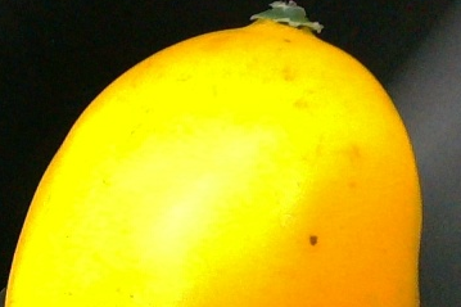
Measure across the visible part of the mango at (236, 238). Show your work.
Real span ≈ 5.6 cm
Edges: (19, 238), (419, 238)
Span in the image = 419 - 19 = 400 px
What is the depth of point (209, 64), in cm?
6.9
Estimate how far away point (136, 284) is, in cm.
6.0
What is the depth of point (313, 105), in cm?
6.4
